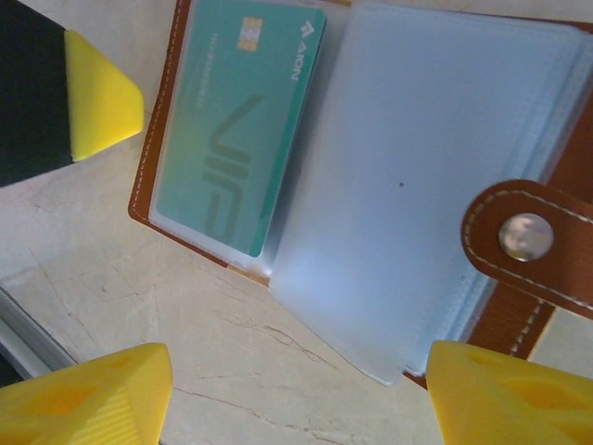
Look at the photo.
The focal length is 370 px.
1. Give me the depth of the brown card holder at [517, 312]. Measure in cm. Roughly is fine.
Roughly 9 centimetres from the viewpoint.
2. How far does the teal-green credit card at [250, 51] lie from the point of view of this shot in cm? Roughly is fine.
The depth is 13 centimetres.
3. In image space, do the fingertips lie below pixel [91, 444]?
No.
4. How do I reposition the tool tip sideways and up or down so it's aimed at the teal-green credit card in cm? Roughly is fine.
Move 2 centimetres left and 7 centimetres up.
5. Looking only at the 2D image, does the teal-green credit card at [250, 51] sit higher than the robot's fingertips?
Yes.
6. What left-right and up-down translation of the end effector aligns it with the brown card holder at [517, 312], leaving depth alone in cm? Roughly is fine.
Shift it 6 centimetres right and 1 centimetre up.
